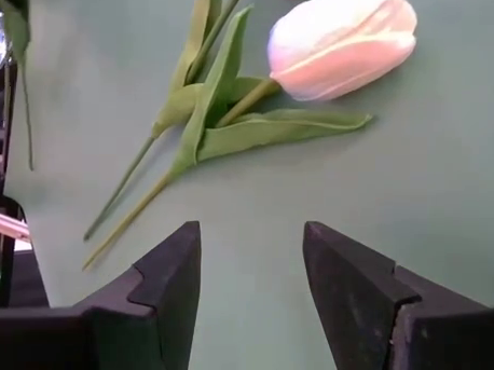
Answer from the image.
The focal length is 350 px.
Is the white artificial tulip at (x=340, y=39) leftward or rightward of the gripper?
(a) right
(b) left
a
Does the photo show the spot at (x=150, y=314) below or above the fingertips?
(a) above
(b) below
b
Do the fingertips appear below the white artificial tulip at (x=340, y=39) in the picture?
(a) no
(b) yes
b
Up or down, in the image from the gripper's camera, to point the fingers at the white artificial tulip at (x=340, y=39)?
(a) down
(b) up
b
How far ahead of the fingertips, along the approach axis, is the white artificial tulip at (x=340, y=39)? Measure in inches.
0.7 in
